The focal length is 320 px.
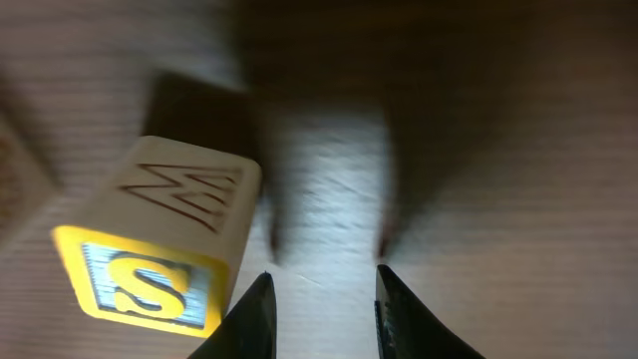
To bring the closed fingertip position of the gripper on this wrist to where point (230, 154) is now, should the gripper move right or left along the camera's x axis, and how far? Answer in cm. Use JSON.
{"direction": "left", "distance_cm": 2.0}

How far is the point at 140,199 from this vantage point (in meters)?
0.063

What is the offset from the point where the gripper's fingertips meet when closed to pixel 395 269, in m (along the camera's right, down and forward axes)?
(0.025, -0.006, 0.006)

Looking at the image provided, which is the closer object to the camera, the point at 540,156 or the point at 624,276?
the point at 540,156

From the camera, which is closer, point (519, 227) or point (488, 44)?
point (488, 44)

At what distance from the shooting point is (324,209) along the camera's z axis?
0.087 m

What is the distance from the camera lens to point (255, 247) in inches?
3.86

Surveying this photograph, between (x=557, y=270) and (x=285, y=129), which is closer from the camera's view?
(x=285, y=129)

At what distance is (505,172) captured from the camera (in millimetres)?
77

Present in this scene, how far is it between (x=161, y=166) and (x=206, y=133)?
12 mm

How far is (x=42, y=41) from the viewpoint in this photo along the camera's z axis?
0.065 metres

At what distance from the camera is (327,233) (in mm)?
93

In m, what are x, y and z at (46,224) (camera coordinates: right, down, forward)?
(-0.082, 0.014, 0.097)

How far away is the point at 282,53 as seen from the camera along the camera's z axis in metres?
0.064

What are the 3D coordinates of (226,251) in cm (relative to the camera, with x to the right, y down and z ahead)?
(-1.7, 1.4, 6.0)

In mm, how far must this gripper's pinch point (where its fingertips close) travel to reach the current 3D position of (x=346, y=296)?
20

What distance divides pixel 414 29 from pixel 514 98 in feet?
0.086

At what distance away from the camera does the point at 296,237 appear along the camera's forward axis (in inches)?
3.72

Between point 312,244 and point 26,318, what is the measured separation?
0.424 feet

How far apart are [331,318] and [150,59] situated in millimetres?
101

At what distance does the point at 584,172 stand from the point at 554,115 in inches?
0.76

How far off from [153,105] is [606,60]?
3.63 inches

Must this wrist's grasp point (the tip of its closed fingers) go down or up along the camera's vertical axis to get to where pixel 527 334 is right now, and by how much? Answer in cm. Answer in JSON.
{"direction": "down", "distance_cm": 2.3}

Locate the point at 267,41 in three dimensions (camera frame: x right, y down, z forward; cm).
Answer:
(-0.9, -2.6, 6.2)

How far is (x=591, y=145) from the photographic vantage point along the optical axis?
72 mm
